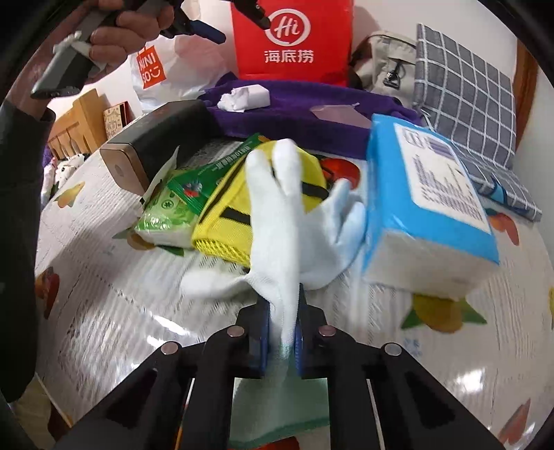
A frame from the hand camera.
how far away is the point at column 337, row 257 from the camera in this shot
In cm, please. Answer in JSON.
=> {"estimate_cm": 14}
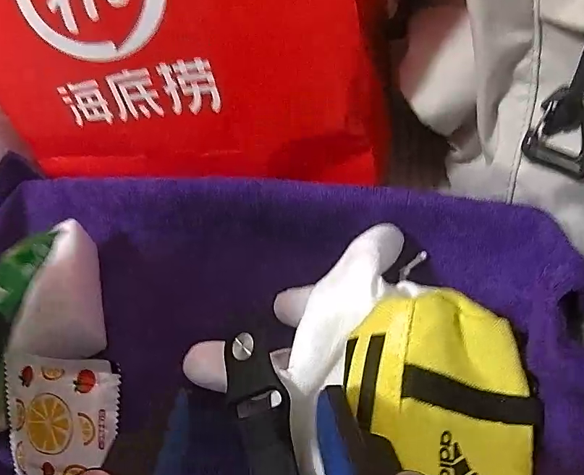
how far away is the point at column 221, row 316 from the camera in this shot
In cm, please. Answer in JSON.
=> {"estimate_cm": 21}
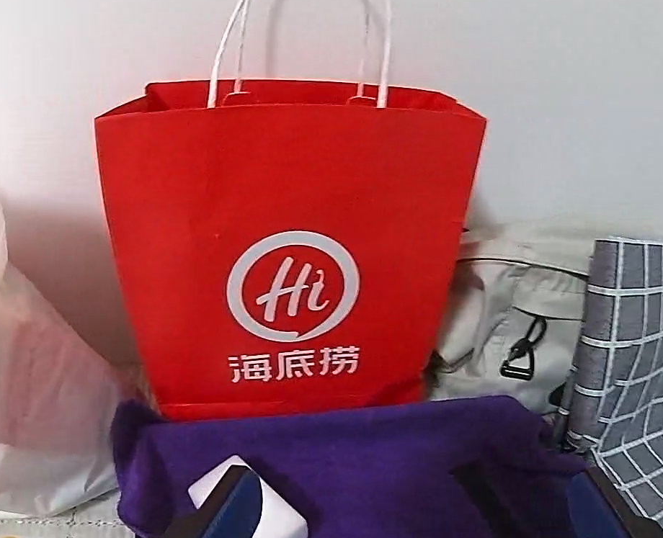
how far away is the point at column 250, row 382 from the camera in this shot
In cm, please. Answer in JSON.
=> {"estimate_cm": 32}
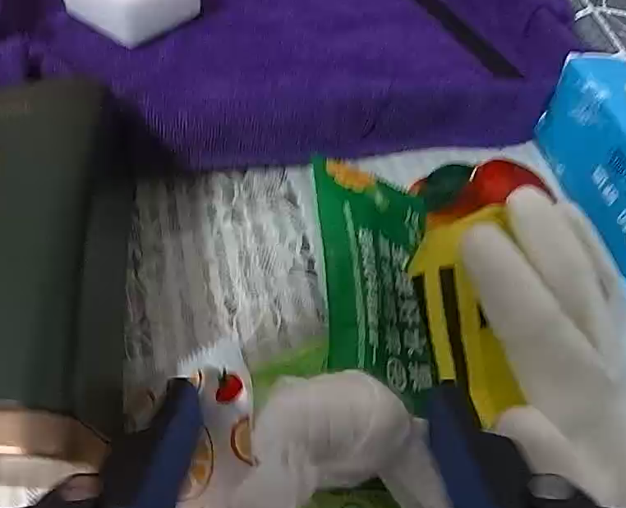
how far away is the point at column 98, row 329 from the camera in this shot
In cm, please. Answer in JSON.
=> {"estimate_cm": 13}
